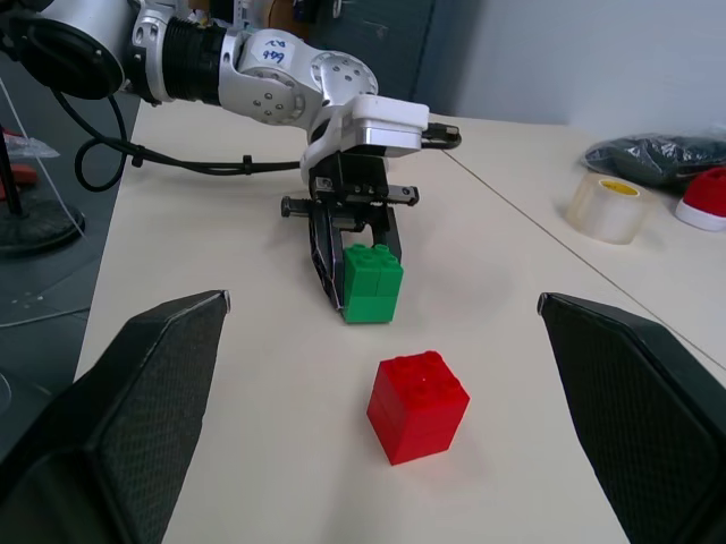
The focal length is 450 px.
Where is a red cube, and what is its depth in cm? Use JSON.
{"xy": [420, 401], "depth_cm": 18.4}
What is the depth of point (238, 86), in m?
0.320
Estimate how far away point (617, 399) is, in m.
0.073
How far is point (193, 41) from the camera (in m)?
0.309
